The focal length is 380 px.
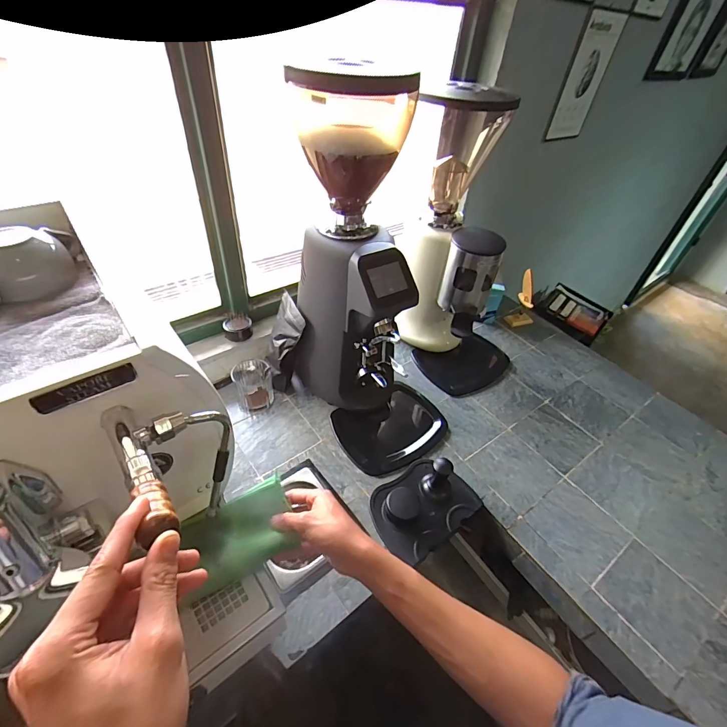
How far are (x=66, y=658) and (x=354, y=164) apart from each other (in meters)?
0.64

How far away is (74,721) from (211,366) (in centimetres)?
75.8

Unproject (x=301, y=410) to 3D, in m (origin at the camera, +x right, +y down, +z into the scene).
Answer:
(-0.142, 0.109, 0.884)

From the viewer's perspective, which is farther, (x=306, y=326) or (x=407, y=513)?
(x=306, y=326)

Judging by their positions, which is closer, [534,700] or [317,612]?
[534,700]

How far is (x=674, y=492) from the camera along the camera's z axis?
784 millimetres

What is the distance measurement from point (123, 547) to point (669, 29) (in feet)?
5.81

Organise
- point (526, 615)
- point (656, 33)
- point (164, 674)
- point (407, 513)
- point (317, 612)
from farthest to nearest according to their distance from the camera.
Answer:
1. point (656, 33)
2. point (526, 615)
3. point (407, 513)
4. point (317, 612)
5. point (164, 674)

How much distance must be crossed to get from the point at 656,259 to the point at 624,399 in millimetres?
1835

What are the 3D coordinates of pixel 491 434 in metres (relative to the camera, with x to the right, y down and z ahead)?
(0.288, 0.159, 0.864)

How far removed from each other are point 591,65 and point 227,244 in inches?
41.86

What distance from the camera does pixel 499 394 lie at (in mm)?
946

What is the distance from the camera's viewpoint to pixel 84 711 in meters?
0.19

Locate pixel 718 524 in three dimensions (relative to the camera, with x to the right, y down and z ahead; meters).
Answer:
(0.696, 0.316, 0.753)

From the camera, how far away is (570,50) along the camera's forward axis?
96.4 cm

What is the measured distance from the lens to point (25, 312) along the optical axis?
410mm

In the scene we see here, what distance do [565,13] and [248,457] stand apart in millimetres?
1260

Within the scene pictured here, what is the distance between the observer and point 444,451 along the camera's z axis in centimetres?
82.6

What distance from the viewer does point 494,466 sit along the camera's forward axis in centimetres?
80.5

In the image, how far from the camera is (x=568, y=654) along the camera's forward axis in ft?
2.54

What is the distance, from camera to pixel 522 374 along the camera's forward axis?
1008 millimetres

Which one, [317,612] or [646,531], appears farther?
[646,531]

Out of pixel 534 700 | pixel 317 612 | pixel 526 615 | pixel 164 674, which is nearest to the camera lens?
pixel 164 674
